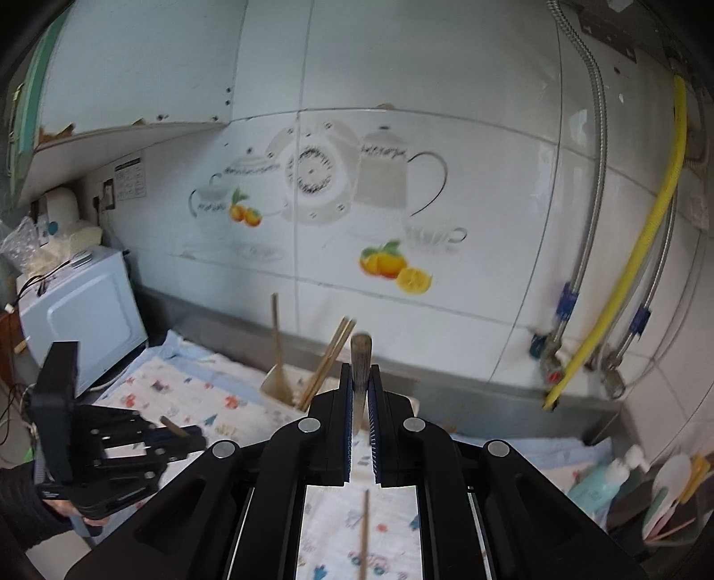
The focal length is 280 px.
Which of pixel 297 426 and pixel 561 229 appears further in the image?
pixel 561 229

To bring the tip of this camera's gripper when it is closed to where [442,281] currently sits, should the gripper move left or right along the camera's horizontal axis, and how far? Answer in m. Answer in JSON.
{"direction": "right", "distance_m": 0.111}

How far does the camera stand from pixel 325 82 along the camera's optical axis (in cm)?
26.5

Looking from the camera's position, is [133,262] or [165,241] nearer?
[165,241]

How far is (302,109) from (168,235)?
0.39m

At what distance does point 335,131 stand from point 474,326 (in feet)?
1.05

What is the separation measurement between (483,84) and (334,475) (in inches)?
14.52

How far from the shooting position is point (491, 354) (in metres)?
0.37

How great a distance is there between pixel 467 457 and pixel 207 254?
0.52m

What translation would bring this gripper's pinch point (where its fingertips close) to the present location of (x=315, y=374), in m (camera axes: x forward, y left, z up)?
(0.211, 0.053, -0.055)

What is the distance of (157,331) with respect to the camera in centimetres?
59.8

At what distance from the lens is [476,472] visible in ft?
0.21

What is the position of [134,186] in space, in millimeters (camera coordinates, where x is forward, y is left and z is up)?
(444, 524, 275)

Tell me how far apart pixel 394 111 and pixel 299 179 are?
0.15 meters

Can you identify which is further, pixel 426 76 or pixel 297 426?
pixel 426 76

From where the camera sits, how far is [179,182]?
400 mm

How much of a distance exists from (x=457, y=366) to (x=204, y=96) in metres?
0.55

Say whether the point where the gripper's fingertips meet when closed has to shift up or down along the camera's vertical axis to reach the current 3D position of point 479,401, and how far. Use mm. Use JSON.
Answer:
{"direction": "down", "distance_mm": 118}

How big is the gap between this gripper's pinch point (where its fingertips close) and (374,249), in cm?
25.2

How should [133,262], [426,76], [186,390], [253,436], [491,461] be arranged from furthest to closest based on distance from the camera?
[133,262] → [186,390] → [253,436] → [426,76] → [491,461]

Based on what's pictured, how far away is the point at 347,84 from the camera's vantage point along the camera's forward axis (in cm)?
26.1

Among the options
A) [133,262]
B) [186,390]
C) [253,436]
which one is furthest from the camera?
[133,262]

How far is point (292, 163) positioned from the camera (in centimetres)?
33.1

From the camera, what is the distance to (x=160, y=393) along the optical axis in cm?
43.2

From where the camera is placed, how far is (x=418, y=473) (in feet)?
0.22

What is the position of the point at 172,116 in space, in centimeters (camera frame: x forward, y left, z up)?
(22.3, 22.9, 23.2)

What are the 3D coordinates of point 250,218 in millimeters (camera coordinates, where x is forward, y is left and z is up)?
(391, 165, 133)
